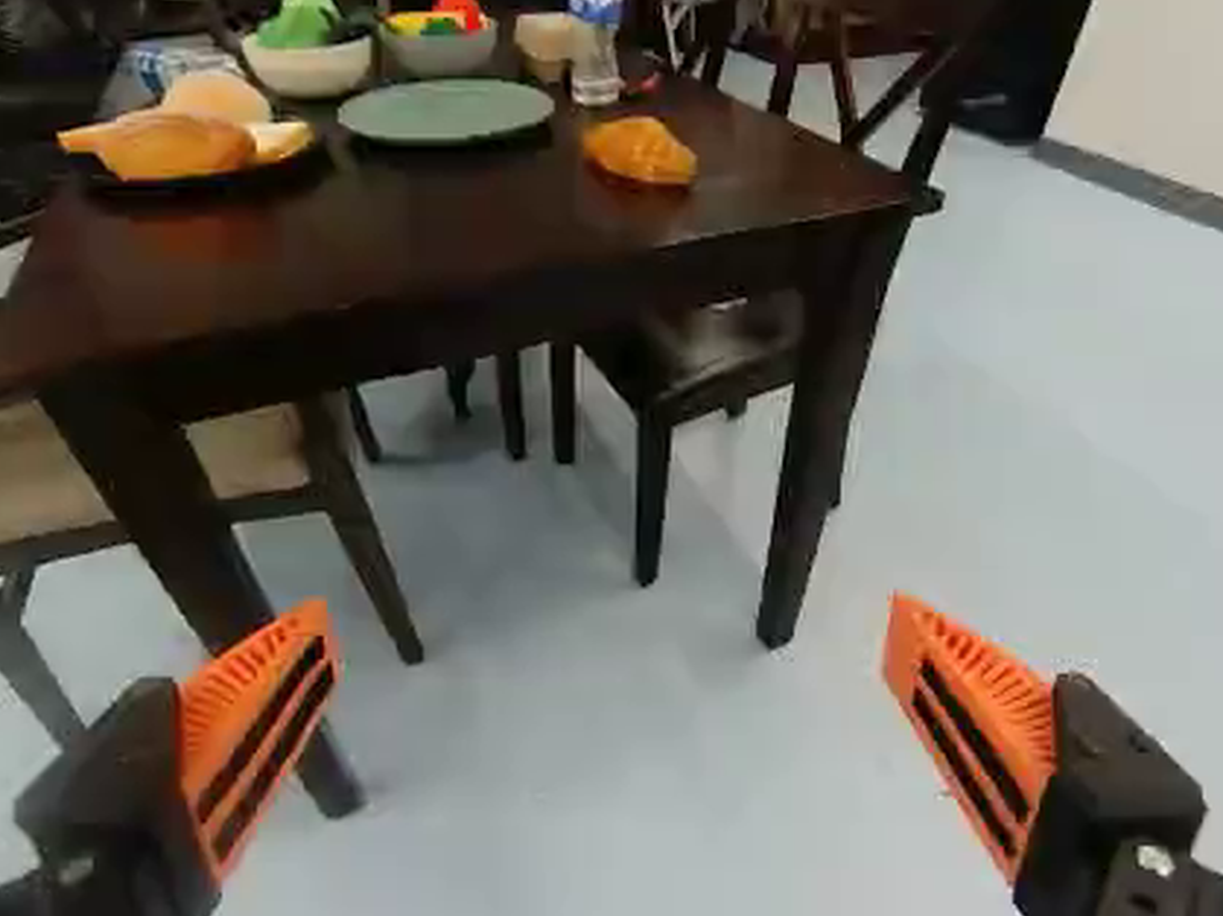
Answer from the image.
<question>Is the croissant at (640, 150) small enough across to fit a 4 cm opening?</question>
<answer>no</answer>
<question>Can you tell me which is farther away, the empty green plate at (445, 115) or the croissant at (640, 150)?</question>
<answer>the empty green plate</answer>
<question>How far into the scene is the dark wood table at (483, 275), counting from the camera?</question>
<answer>about 53.6 cm</answer>
